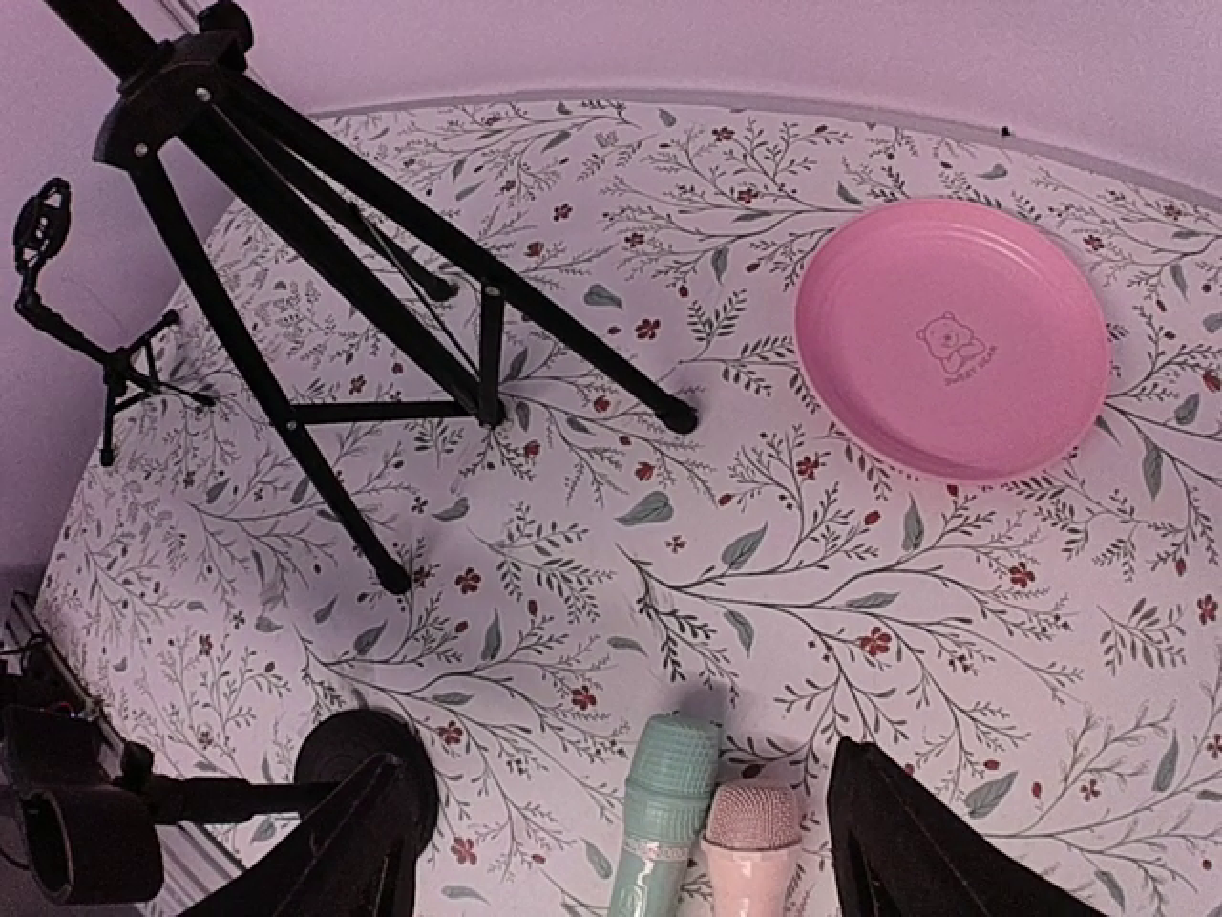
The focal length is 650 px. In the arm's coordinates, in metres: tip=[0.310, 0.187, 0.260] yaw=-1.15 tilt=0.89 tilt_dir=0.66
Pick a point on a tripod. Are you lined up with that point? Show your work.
Tripod: at (184, 90)
Where the gripper would land if it went straight down: (755, 738)
Error right in the image ≈ -0.137 m
Error up in the image ≈ 0.193 m
Image right, in the arm's axes = (cos(yaw), sin(yaw)) = (cos(-1.15), sin(-1.15)) = (0.408, -0.913)
Image up, in the arm's axes = (-sin(yaw), cos(yaw)) = (0.913, 0.408)
Move = error right × image right + error up × image up = -0.137 × (0.408, -0.913) + 0.193 × (0.913, 0.408) = (0.120, 0.204) m
Target = tip + move = (0.310, 0.187) + (0.120, 0.204) = (0.430, 0.391) m
Distance to move = √(0.120² + 0.204²) = 0.237 m
Lined up (within 0.02 m)? 0.237 ≥ 0.02, so no
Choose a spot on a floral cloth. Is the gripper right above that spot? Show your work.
Floral cloth: at (745, 574)
Where the gripper would land if it went straight down: (755, 738)
Error right in the image ≈ 0.000 m
Error up in the image ≈ 0.090 m
Image right, in the arm's axes = (cos(yaw), sin(yaw)) = (cos(-1.15), sin(-1.15)) = (0.408, -0.913)
Image up, in the arm's axes = (-sin(yaw), cos(yaw)) = (0.913, 0.408)
Move = error right × image right + error up × image up = 0.000 × (0.408, -0.913) + 0.090 × (0.913, 0.408) = (0.082, 0.037) m
Target = tip + move = (0.310, 0.187) + (0.082, 0.037) = (0.392, 0.224) m
Distance to move = √(0.082² + 0.037²) = 0.090 m
Lined up (within 0.02 m)? 0.090 ≥ 0.02, so no
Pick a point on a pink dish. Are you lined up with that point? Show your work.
Pink dish: at (951, 335)
Where the gripper would land if it went straight down: (755, 738)
Error right in the image ≈ 0.145 m
Error up in the image ≈ 0.218 m
Image right, in the arm's axes = (cos(yaw), sin(yaw)) = (cos(-1.15), sin(-1.15)) = (0.408, -0.913)
Image up, in the arm's axes = (-sin(yaw), cos(yaw)) = (0.913, 0.408)
Move = error right × image right + error up × image up = 0.145 × (0.408, -0.913) + 0.218 × (0.913, 0.408) = (0.258, -0.043) m
Target = tip + move = (0.310, 0.187) + (0.258, -0.043) = (0.568, 0.144) m
Distance to move = √(0.258² + (-0.043)²) = 0.262 m
Lined up (within 0.02 m)? 0.262 ≥ 0.02, so no
